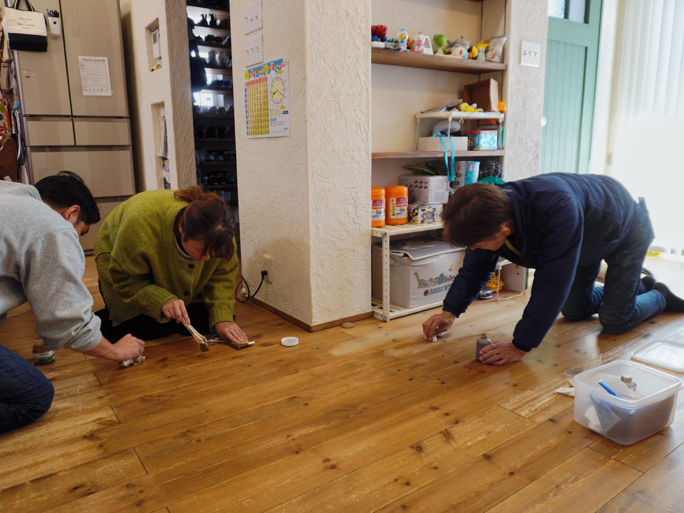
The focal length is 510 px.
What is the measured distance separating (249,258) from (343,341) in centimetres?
85

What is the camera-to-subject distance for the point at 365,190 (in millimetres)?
2428

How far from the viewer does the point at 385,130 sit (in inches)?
110

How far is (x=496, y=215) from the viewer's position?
65.9 inches

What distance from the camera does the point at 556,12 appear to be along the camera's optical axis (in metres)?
3.80

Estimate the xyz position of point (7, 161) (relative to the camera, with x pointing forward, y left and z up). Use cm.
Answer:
(326, 217, 62)

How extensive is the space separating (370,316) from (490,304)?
2.27 feet

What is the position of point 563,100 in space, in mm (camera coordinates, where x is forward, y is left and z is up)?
(3951, -1727, 1215)

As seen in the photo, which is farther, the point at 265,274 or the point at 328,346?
the point at 265,274

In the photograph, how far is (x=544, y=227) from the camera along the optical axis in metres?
1.78

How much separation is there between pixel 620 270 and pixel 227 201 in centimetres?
291

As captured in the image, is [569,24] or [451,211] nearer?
[451,211]

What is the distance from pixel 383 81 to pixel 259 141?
76cm

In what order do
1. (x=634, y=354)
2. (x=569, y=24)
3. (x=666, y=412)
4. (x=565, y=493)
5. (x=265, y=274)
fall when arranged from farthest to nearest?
(x=569, y=24) > (x=265, y=274) > (x=634, y=354) > (x=666, y=412) > (x=565, y=493)

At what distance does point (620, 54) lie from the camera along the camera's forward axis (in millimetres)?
4047

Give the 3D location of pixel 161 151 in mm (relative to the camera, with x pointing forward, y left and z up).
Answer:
(3803, 1364, 789)

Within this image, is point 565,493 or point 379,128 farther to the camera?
point 379,128

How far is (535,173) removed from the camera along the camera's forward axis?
3.24 m

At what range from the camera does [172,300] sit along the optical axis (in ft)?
6.50

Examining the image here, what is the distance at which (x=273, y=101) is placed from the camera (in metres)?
2.37

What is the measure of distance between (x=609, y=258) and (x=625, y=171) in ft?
7.64

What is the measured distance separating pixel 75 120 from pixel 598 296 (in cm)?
385

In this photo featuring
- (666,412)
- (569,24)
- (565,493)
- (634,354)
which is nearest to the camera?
(565,493)
